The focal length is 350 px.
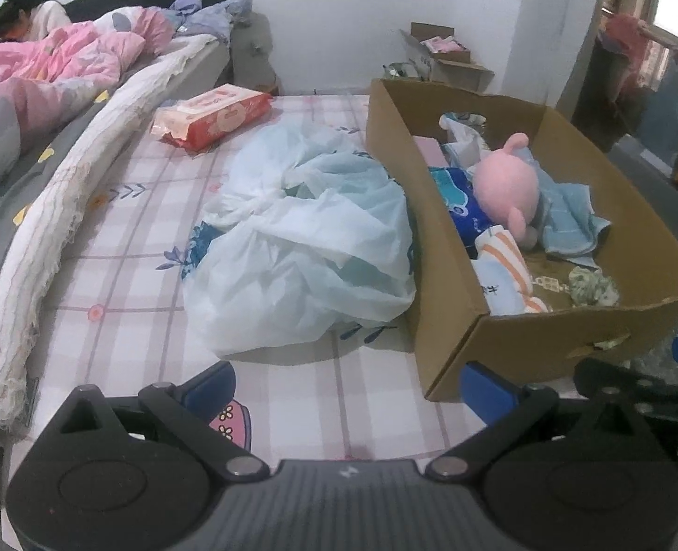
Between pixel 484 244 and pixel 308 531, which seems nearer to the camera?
pixel 308 531

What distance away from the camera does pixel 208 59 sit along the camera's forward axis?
3.255 feet

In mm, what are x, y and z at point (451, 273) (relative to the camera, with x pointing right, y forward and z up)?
(66, 196, 2)

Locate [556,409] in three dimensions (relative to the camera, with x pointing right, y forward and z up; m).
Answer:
(0.060, 0.077, -0.037)

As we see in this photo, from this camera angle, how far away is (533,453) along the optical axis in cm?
5.6

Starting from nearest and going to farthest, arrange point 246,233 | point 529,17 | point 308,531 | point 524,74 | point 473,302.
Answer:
1. point 308,531
2. point 473,302
3. point 246,233
4. point 529,17
5. point 524,74

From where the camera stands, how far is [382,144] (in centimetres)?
35.4

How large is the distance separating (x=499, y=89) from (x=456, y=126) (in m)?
1.327

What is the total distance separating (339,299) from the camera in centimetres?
23.3

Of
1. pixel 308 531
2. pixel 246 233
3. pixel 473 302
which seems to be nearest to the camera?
pixel 308 531

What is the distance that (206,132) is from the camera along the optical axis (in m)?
0.472

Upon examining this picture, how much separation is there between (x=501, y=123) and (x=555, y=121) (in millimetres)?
85

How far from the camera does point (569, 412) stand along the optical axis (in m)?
0.073

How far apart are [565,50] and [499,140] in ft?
4.282

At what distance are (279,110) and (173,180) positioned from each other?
0.839ft

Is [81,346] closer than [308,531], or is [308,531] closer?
[308,531]

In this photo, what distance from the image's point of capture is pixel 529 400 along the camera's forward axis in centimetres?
8.1

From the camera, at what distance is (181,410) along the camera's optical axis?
0.255 feet

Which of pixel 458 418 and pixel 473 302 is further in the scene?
pixel 458 418

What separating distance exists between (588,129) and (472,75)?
864 mm

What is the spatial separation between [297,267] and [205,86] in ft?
3.734

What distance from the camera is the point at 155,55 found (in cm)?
83.3

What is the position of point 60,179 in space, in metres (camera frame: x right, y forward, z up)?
(-0.354, 0.322, 0.124)
